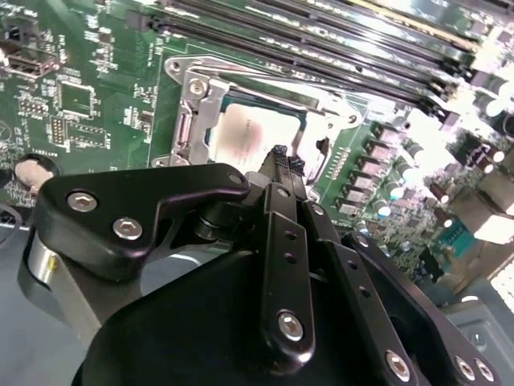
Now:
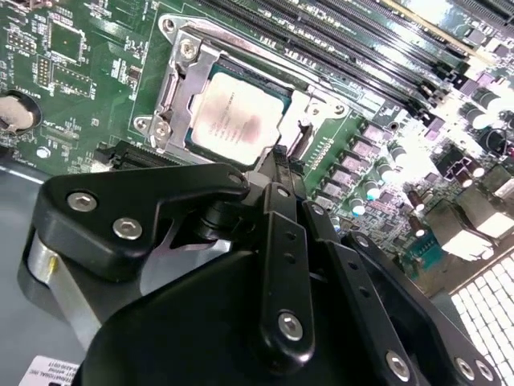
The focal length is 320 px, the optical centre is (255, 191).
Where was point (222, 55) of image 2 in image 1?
[231, 87]
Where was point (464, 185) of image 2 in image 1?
[486, 170]
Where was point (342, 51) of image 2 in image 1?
[348, 63]
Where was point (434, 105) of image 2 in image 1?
[446, 100]
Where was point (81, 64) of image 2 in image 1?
[93, 118]
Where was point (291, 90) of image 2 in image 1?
[304, 108]
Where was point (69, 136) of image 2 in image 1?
hidden
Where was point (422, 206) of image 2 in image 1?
[447, 197]
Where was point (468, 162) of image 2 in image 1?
[487, 148]
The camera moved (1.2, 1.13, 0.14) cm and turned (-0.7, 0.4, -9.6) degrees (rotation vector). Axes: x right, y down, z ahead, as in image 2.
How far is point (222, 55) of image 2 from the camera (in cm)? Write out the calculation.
Match in image 1: (231, 87)
Lens distortion: small
With the camera's turn undone = (231, 87) rotated by (0.7, -0.4, 9.6) degrees = (247, 80)
Disparity in x = 247 - 222 = 25 px
Pixels from centre = 247 - 255 = -8 px
Depth = (focal length × move right - pixels from centre × move ahead) / disparity = (320 × 1.2 - (-8) × 0.14) / 25 = (384 - (-1.12)) / 25 = 385.12 / 25 = 15.4 cm
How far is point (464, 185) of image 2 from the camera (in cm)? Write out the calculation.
Match in image 1: (486, 170)
Lens distortion: small
With the camera's turn undone = (486, 170) rotated by (0.7, -0.4, 9.6) degrees = (483, 205)
Disparity in y = 205 - 185 = 20 px
Pixels from centre = 205 - 191 = 14 px
Depth = (focal length × move down - pixels from centre × move ahead) / disparity = (320 × 1.13 - 14 × 0.14) / 20 = (361.6 - 1.96) / 20 = 359.64 / 20 = 18.0 cm
